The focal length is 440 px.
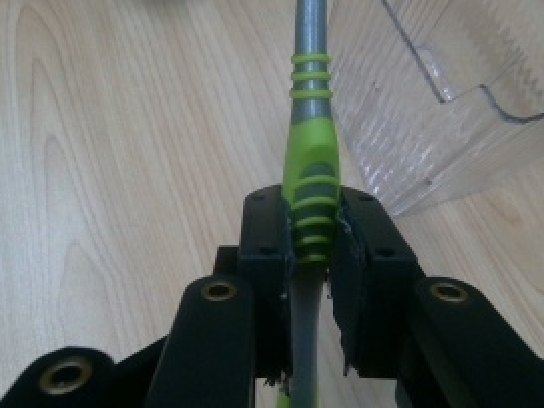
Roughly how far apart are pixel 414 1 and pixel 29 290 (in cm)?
25.1

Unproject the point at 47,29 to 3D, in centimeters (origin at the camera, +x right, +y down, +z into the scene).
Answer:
(-12.9, -10.0, 24.6)

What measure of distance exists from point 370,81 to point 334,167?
0.117 meters

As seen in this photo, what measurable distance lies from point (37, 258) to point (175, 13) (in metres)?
0.162

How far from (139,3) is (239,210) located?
0.145m

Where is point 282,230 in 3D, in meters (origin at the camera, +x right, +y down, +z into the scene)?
(0.002, 0.005, 0.086)

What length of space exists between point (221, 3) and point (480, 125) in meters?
0.192

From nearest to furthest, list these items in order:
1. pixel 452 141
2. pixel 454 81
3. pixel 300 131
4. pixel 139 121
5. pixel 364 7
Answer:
pixel 300 131, pixel 452 141, pixel 364 7, pixel 139 121, pixel 454 81

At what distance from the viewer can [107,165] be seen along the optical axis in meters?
0.221

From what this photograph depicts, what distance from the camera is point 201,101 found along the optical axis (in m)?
0.242

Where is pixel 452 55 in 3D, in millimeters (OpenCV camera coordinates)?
(107, -88, 261)

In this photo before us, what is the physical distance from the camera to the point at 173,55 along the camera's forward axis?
25.1cm

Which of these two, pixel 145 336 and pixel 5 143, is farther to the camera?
pixel 5 143

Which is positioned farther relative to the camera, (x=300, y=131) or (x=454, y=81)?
(x=454, y=81)

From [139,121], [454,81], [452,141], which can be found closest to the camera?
[452,141]

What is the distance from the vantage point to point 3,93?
22.8cm

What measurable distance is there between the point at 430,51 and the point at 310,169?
219mm

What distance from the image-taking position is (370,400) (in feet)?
0.643

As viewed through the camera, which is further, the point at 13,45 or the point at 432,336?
the point at 13,45

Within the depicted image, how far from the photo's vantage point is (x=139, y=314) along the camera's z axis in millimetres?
197

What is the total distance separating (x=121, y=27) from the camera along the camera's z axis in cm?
25.3

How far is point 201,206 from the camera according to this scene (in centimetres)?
22.0

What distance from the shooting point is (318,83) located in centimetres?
9.3
